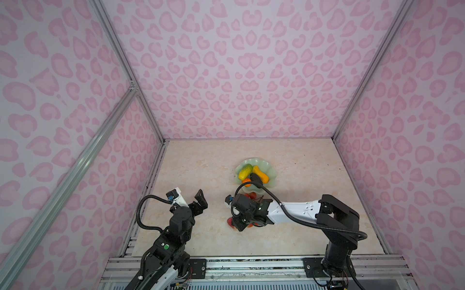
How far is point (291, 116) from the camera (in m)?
1.141
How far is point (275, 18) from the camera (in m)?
0.767
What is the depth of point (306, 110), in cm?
110.9
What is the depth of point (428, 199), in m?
0.674
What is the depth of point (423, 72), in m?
0.677
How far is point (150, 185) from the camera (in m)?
1.036
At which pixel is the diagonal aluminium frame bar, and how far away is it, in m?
(107, 124), 0.747 m
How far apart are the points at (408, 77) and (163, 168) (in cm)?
126.7
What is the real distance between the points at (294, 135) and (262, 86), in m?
0.451
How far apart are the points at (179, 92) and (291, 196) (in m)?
0.835
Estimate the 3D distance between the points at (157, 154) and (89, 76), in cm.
60.4
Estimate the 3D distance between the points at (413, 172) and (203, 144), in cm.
106.9
